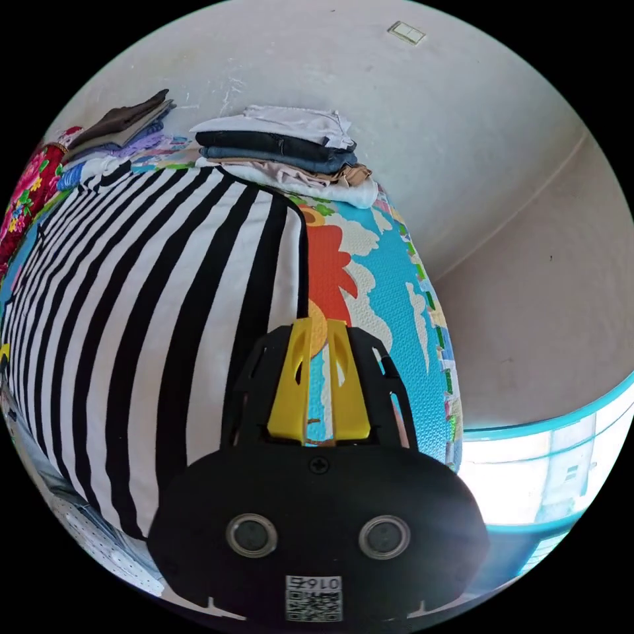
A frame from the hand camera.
How far apart are the spot at pixel <473, 386> and the spot at pixel <226, 395> in real space, point to point? Roughly is fine. 165 cm
between the spot at pixel <234, 172> and the spot at pixel <280, 424> which is further from camera the spot at pixel <234, 172>
Which is closest to the camera between the spot at pixel <358, 411> and the spot at pixel <473, 386>? the spot at pixel <358, 411>
How far is the spot at pixel <226, 395> from where the picture was taken? Roughly is fine. 19 cm
